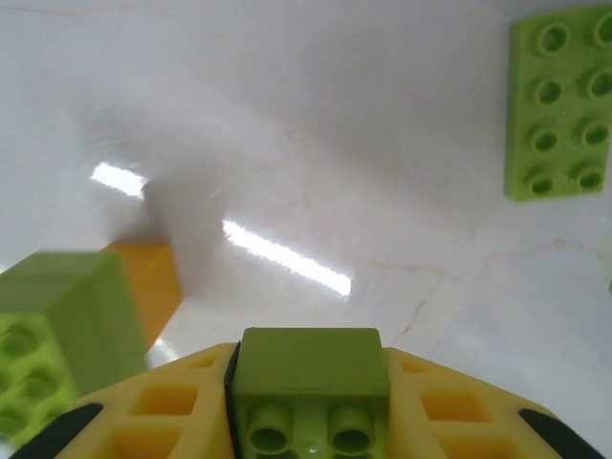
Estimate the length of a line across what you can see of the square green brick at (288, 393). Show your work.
Actual size ~ 3.1 cm
Endpoints: (230, 393), (389, 393)
Size in pixels = 389 - 230 = 159 px
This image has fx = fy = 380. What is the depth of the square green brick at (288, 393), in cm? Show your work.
Distance from the camera = focal length * actual size / size in pixels = 380 * 3.1 / 159 = 7.4 cm
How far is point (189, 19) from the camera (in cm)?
13.6
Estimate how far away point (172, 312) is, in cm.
17.8
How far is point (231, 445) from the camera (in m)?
0.081
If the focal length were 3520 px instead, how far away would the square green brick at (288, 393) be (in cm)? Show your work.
Distance from the camera = focal length * actual size / size in pixels = 3520 * 3.1 / 159 = 68.6 cm
